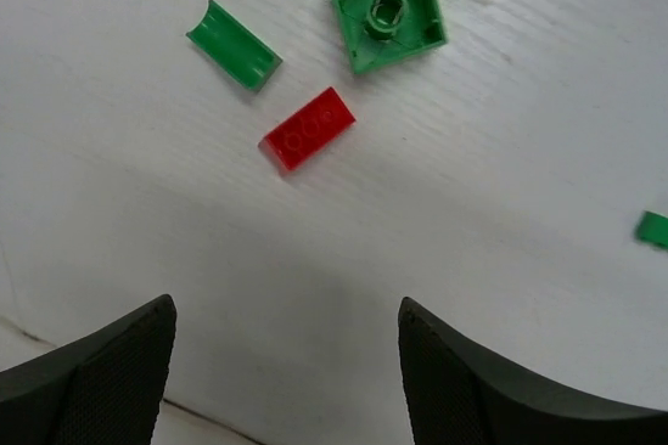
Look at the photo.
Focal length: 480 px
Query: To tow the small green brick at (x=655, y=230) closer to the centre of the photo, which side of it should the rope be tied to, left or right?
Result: left
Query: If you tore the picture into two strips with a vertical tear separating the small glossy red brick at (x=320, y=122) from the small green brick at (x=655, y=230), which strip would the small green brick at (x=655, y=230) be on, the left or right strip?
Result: right
